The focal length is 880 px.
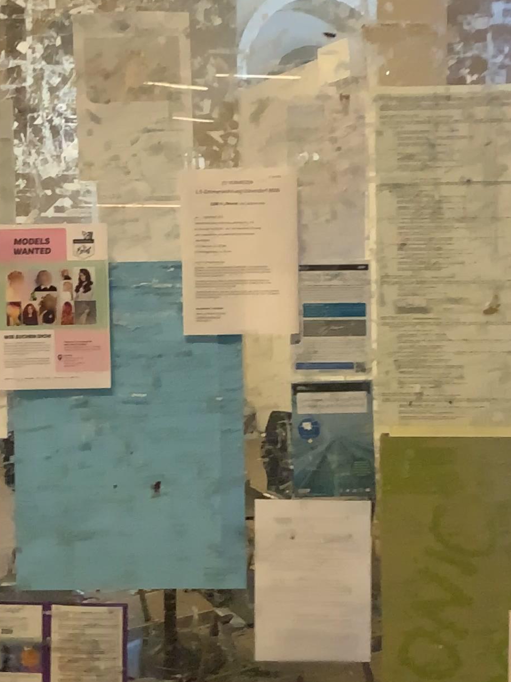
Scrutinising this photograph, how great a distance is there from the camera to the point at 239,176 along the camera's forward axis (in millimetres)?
1559

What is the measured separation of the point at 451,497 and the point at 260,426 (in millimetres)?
372

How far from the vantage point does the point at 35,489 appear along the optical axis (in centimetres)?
167

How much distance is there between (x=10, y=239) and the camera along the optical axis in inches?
62.6

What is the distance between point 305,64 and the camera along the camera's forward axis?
156 centimetres

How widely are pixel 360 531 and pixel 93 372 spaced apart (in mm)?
564

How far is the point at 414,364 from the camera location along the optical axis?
1606 mm

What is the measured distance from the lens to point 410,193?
1.57 meters

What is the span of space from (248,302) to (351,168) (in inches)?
12.0

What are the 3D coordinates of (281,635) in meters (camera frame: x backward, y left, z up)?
(-1.68, -0.05, -0.54)

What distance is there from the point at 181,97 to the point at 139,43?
12 centimetres

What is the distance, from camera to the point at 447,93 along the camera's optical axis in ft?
5.13

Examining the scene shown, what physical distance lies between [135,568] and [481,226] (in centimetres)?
89

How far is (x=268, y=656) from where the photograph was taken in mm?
1667

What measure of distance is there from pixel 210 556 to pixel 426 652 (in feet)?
1.41

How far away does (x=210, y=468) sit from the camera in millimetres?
1651

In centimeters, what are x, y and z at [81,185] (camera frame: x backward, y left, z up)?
(-160, 32, 28)

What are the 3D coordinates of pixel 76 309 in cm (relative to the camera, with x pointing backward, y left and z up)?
(-160, 32, 6)
